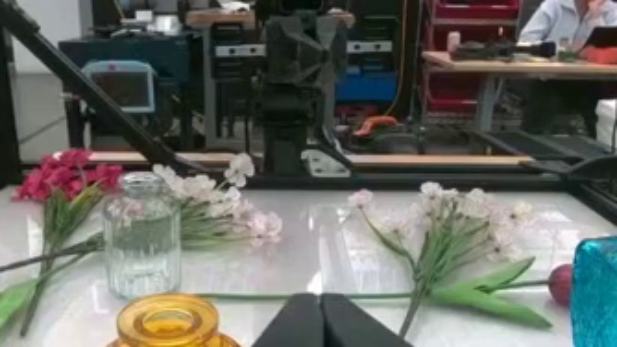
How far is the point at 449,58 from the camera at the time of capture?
10.437 ft

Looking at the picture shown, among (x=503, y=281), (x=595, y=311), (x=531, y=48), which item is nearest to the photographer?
(x=595, y=311)

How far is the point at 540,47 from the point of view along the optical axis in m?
3.299

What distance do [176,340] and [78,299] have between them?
0.256 metres

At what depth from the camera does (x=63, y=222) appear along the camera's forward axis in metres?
0.586

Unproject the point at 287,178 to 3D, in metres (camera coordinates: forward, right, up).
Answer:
(0.753, -0.028, -0.007)

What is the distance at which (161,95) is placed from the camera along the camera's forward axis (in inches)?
106.82

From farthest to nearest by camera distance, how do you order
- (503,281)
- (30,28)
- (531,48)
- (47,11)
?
1. (47,11)
2. (531,48)
3. (30,28)
4. (503,281)

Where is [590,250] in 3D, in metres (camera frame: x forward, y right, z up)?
(0.374, 0.171, -0.048)

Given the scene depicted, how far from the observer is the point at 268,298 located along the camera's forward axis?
484 mm

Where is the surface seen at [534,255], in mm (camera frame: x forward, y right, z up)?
(580, 214, -79)

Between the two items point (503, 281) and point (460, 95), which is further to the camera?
point (460, 95)

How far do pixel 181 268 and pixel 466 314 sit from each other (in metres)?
0.245

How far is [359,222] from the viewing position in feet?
2.144

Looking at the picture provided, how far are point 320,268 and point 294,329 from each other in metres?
0.457

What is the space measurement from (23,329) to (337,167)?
0.453 m

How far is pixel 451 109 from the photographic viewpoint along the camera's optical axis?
150.88 inches

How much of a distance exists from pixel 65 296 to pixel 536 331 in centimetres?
36.9

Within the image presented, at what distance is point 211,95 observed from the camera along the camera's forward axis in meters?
2.790

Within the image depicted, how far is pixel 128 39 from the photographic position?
2.596 m

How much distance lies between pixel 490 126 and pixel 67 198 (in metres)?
2.992

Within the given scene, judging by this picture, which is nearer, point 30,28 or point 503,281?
point 503,281

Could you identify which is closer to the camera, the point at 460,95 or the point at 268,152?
the point at 268,152
